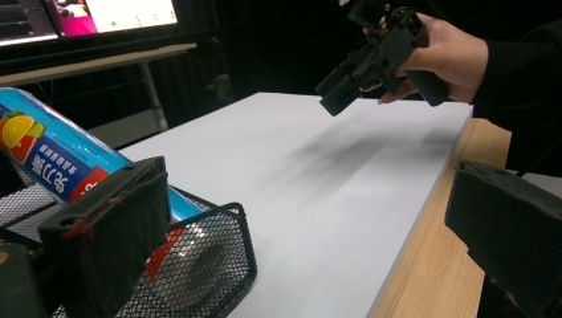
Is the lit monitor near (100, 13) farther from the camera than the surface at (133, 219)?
Yes

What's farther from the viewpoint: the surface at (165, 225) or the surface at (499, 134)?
surface at (499, 134)

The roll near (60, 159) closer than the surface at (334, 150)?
Yes

